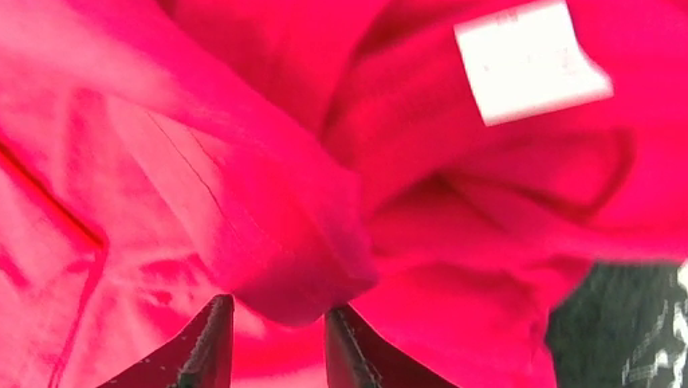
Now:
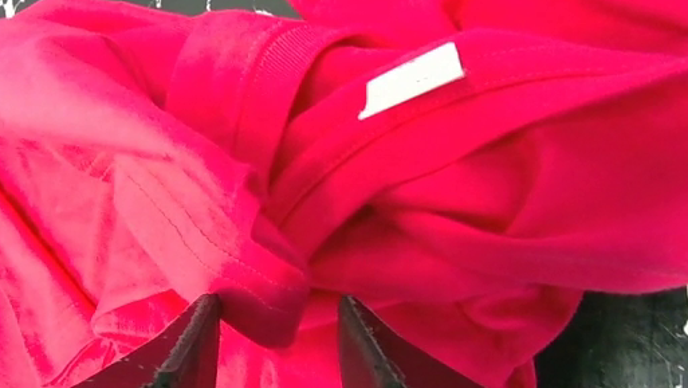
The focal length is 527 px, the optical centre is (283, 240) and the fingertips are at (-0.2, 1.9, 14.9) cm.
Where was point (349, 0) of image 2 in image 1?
out of view
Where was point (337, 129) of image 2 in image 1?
[415, 84]
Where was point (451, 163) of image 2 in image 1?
[543, 140]
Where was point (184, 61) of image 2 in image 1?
out of view
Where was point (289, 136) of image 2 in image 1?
[351, 81]
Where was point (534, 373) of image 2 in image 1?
[547, 317]
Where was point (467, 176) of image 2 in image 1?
[555, 155]
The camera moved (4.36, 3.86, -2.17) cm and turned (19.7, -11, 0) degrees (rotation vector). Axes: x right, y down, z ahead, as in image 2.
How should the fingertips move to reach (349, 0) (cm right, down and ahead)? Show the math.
Match in image 1: out of view, so can't triangulate
Depth by eye ≈ 18.1 cm
Right of the camera = (x − centre x) × depth / focal length = (349 − 283) × 18.1 / 527 = 2.3 cm
Down from the camera = (y − centre y) × depth / focal length = (0 − 240) × 18.1 / 527 = -8.2 cm
Offset = (right, down, depth) − fingertips = (2.3, -8.2, 18.1) − (-0.2, 1.9, 14.9) = (2.5, -10.1, 3.2) cm
If I closed now, would that point be between the fingertips? no
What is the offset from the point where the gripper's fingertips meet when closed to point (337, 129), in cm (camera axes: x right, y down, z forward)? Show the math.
Match in image 1: (415, 84)
Lens distortion: small
Without the rotation = (415, 84) rotated by (-19.7, 11, 0) degrees = (522, 266)
Parallax in x = 522 − 337 = 185 px
Pixels from centre = 522 − 283 = 239 px
Depth = (focal length × move right − pixels from centre × move ahead) / parallax = (527 × 4.36 − 239 × (-2.17)) / 185 = (2297.72 − (-518.63)) / 185 = 2816.35 / 185 = 15.2 cm
Right of the camera = (x − centre x) × depth / focal length = (337 − 283) × 15.2 / 527 = 1.6 cm
Down from the camera = (y − centre y) × depth / focal length = (129 − 240) × 15.2 / 527 = -3.2 cm
Offset = (right, down, depth) − fingertips = (1.6, -3.2, 15.2) − (-0.2, 1.9, 14.9) = (1.8, -5.1, 0.3) cm
If I closed now, would that point be between the fingertips? no
